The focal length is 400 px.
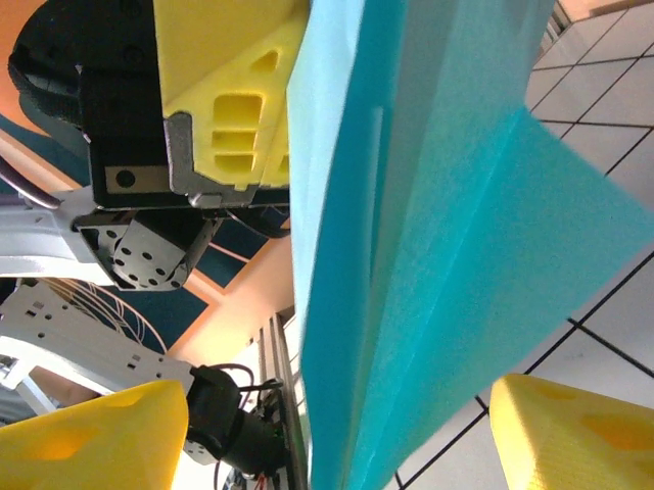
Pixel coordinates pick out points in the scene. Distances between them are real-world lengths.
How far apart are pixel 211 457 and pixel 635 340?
0.41m

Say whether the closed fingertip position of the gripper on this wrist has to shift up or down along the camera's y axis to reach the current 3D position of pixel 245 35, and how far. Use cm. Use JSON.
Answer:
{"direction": "up", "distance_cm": 7.4}

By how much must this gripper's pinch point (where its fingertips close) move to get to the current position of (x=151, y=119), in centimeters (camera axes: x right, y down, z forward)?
(-6.2, -7.9, 4.5)

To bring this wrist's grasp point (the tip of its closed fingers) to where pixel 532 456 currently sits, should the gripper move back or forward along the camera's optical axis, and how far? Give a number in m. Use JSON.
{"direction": "back", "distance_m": 0.021}

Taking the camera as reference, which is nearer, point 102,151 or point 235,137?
point 235,137

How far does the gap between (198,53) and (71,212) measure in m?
0.24

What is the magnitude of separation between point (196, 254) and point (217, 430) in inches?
10.35

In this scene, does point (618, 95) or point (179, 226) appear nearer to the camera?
point (179, 226)

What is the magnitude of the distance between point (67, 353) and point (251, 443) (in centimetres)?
22.3

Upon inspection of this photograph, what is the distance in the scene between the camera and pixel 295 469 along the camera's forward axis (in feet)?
1.50

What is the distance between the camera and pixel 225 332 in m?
0.80

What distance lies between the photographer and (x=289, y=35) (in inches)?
2.88

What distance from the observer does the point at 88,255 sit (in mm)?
262

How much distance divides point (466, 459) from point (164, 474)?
11.87 inches

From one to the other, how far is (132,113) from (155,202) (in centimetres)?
3.1

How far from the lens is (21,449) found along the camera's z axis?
0.06 metres

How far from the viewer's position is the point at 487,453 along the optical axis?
308mm

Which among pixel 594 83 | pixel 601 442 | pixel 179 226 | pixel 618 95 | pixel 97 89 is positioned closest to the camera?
pixel 601 442

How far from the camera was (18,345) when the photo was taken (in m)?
0.36

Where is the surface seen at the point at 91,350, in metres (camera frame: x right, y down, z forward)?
(-0.230, 0.099, 0.392)

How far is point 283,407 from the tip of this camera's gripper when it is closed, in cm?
50.0

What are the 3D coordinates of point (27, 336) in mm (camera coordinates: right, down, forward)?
(-270, 78, 360)

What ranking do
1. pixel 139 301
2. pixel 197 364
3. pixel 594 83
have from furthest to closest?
pixel 197 364, pixel 139 301, pixel 594 83

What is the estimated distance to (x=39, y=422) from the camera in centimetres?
7.1

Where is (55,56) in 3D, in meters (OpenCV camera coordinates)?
(-0.123, -0.088, 0.181)

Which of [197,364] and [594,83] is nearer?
[594,83]

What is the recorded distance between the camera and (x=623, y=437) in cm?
6.9
